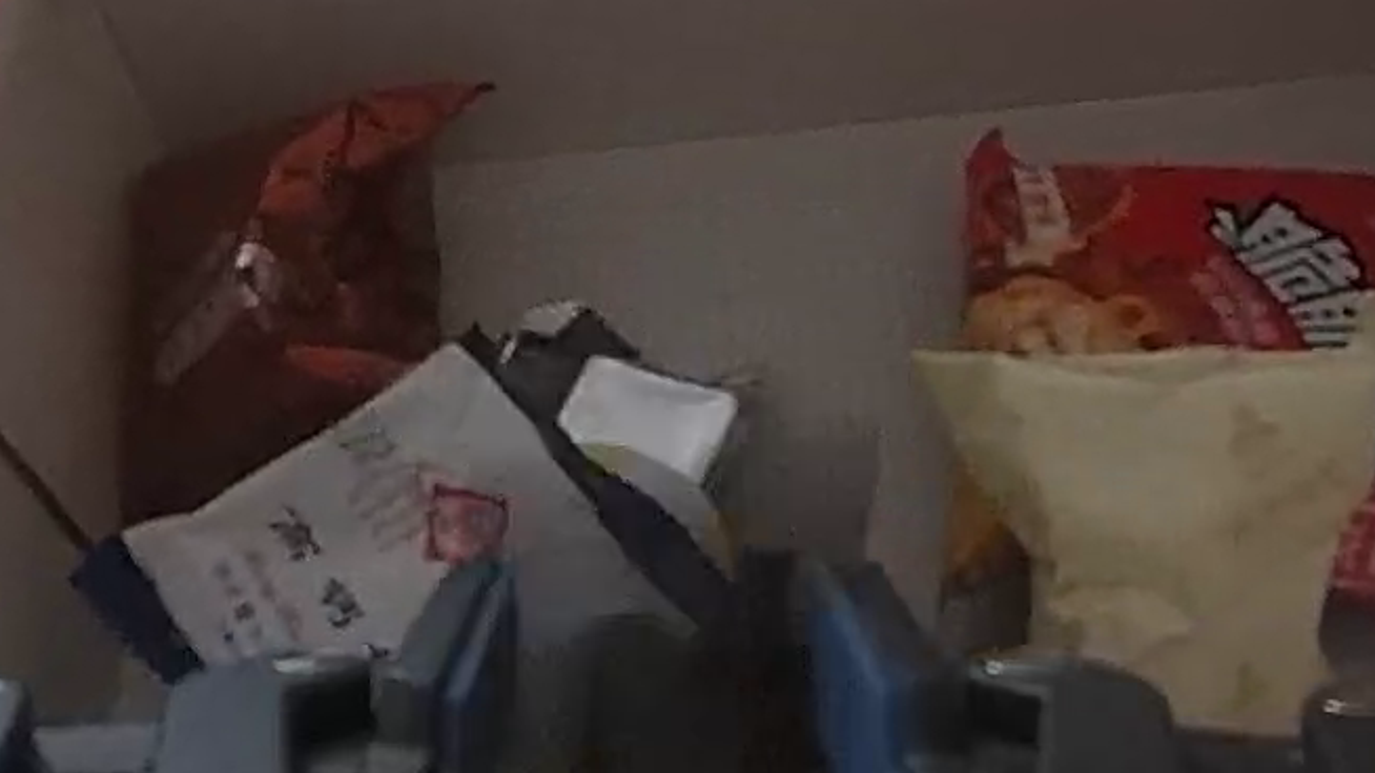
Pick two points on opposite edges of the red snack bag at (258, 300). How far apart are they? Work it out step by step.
Physical span ≈ 5.9 cm
Edges: (131, 298), (438, 305)
Span in pixels = sqrt((438 - 131)^2 + (305 - 298)^2) = 307 px
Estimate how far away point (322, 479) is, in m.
0.231
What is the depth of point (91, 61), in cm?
29.1
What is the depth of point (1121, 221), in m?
0.269
